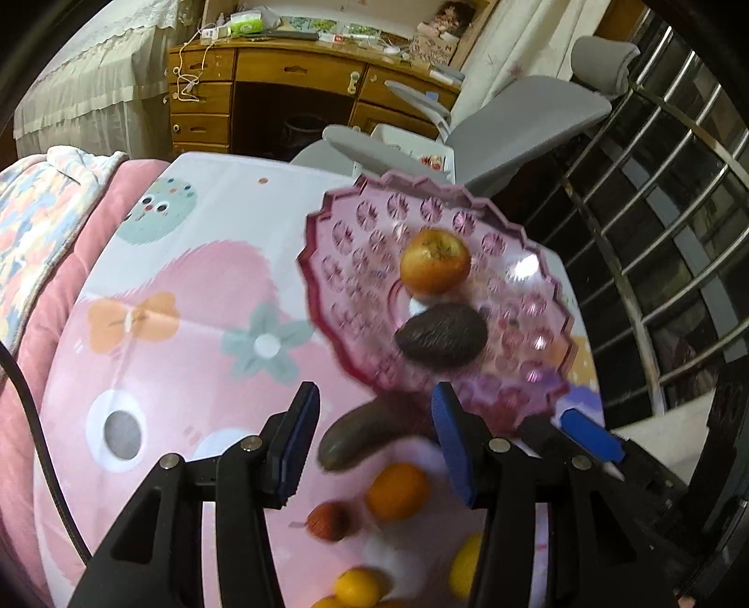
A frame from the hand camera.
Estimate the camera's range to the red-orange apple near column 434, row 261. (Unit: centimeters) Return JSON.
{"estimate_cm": 25.0}

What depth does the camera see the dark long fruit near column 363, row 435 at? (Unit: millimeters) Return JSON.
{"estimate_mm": 188}

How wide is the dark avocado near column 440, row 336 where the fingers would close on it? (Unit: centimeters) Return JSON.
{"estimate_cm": 7.0}

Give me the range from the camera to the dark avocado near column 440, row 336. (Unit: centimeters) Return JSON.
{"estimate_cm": 21.7}

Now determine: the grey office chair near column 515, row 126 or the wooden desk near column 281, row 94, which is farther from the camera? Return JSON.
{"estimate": "wooden desk"}

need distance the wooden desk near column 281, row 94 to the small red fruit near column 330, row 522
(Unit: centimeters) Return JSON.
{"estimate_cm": 160.0}

